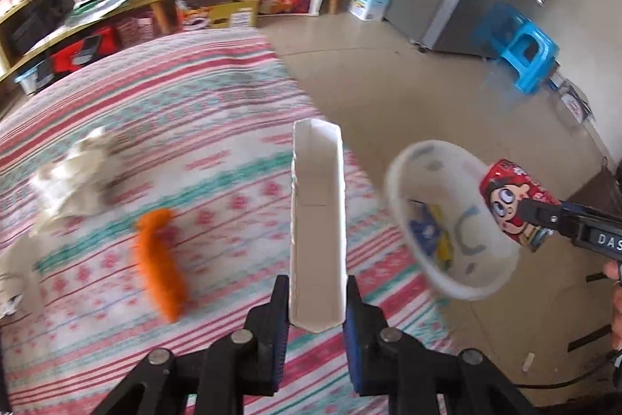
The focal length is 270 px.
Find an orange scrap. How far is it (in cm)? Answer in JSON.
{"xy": [161, 261], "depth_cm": 15.2}
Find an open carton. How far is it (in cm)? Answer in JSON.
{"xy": [317, 221], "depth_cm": 11.1}
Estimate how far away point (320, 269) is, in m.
0.11
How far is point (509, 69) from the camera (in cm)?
138.9
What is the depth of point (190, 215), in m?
0.19
